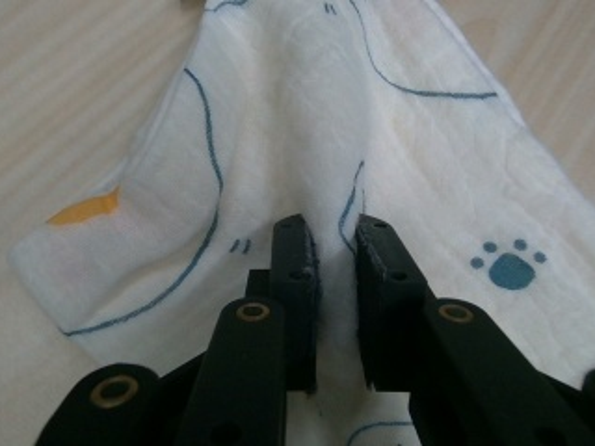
[request] Guess how far the spot at (214, 413) is from the lens. Answer in millimeters. Digits only.
[reply] 50
[request] Which sits closer to the camera, the spot at (41, 51) or the spot at (547, 259), in this frame?
[reply] spot at (547, 259)
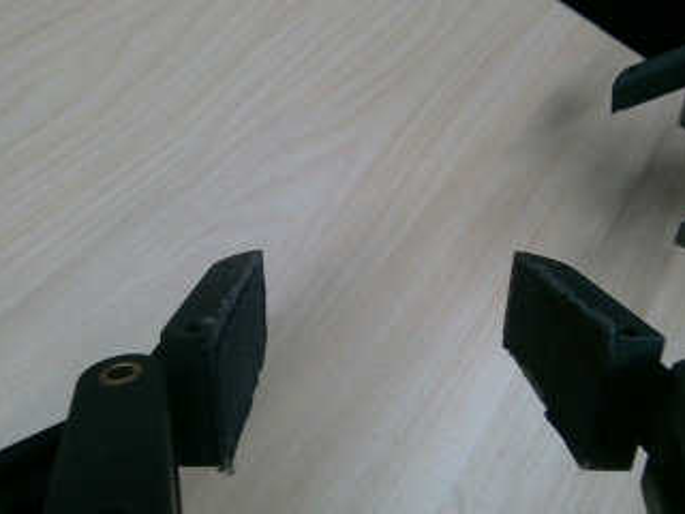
[request] Guess how far the spot at (564, 390) is from the lens. Answer in millimeters. Digits only.
[reply] 80
[request] Which sits closer to the camera, the spot at (521, 69) or the spot at (484, 461), in this frame?
[reply] spot at (484, 461)
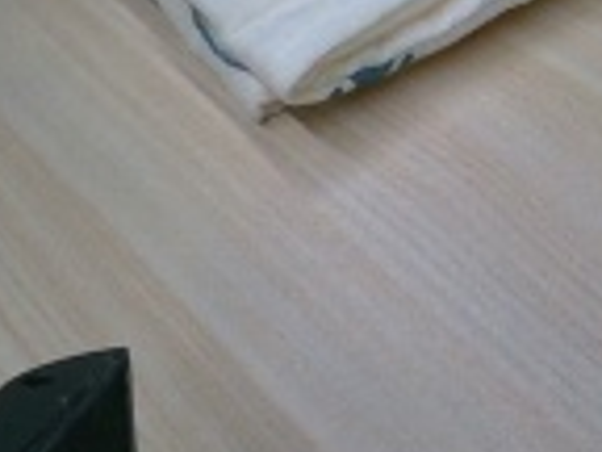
[request] Guess how far the spot at (503, 177) is from the lens. Answer in millimeters. Digits only.
[reply] 156
[request] Which sits closer to the camera, the spot at (474, 219) or the spot at (169, 35), in this frame?
[reply] spot at (474, 219)
